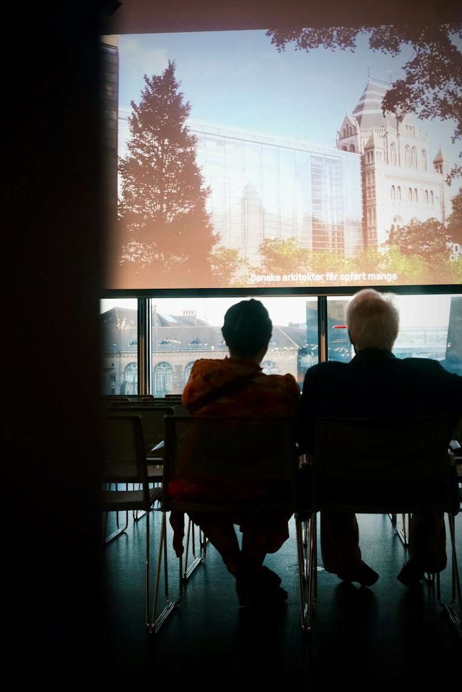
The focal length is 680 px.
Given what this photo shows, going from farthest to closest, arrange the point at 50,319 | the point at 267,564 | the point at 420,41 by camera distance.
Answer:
the point at 420,41 > the point at 267,564 > the point at 50,319

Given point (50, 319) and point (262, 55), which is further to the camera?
point (262, 55)

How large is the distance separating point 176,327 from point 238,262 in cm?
103

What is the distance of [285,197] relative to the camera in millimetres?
6530

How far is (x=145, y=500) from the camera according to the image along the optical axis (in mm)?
3124

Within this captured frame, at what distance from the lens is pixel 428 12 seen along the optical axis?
6376 mm

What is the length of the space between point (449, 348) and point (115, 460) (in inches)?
178

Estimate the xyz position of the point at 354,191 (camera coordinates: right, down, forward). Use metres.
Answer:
(1.20, -1.50, 6.50)

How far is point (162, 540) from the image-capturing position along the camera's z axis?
3.08 metres

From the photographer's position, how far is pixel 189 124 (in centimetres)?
654

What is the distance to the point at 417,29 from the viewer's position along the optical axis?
639 centimetres

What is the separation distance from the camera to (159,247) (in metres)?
6.64

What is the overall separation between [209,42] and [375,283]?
2880 mm

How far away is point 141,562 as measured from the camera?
150 inches

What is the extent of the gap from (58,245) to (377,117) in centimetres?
606

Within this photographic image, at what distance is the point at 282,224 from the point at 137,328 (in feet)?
6.20

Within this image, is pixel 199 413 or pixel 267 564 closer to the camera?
pixel 199 413

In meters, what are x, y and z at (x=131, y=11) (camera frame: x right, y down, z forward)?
(-0.99, -3.31, 6.52)

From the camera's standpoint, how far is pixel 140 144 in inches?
257

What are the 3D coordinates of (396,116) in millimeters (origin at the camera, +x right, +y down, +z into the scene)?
(1600, -2217, 6442)

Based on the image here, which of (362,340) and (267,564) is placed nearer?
(362,340)

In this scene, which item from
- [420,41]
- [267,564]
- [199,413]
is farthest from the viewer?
[420,41]

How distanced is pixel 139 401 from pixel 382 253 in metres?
3.03
